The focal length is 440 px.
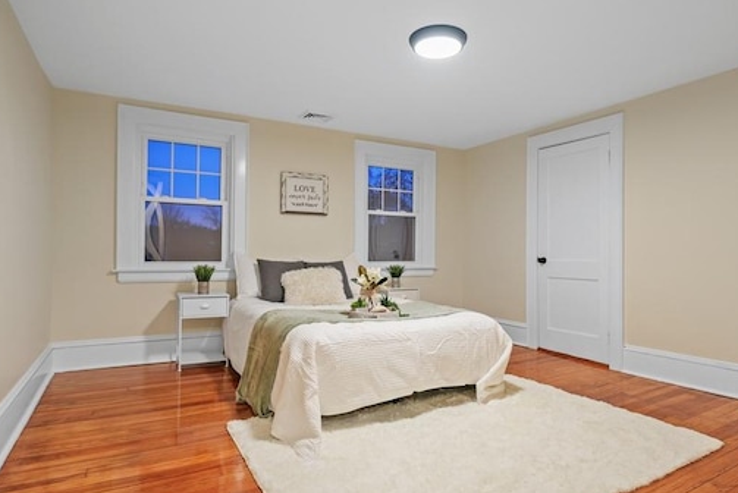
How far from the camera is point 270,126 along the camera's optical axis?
4513 mm

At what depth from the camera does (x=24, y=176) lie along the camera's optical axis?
2.76 m

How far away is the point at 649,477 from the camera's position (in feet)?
6.10

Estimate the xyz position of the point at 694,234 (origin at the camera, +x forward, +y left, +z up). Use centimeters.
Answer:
(329, -248, 9)

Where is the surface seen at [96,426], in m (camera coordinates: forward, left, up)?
(2.53, 1.54, -1.02)

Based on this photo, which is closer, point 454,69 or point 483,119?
point 454,69

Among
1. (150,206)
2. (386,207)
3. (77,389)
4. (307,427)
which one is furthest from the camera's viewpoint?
(386,207)

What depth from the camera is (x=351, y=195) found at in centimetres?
490

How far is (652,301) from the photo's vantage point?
3.56 m

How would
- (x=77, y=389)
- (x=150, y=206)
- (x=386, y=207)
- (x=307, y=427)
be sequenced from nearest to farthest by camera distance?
1. (x=307, y=427)
2. (x=77, y=389)
3. (x=150, y=206)
4. (x=386, y=207)

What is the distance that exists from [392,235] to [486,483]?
371 centimetres

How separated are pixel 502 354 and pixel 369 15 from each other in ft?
7.39

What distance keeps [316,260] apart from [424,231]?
1488mm

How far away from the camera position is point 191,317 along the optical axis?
12.2ft

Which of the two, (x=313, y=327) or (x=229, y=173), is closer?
(x=313, y=327)

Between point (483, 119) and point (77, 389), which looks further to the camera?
point (483, 119)

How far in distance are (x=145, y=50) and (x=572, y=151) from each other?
370 cm

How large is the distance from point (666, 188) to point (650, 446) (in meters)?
2.20

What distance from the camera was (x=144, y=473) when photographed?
1.98 meters

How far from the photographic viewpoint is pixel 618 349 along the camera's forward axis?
376cm

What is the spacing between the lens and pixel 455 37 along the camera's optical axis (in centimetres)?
268

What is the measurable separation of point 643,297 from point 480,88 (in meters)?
2.19

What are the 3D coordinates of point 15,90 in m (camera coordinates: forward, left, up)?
(2.57, 1.96, 0.87)
